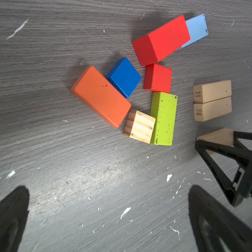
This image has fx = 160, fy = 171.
Q1. In tool terms, how much left/right and up/down until the tool tip points at the light blue bar seen at (x=197, y=29)?
a) 0.128 m to the left; 0.070 m down b) 0.128 m to the right; 0.070 m down c) 0.128 m to the left; 0.070 m up d) 0.128 m to the right; 0.070 m up
A1. d

Q2. How far does the hand have to reach forward to get level with the light blue bar seen at (x=197, y=29)?
a) 0.179 m b) 0.112 m
A2. a

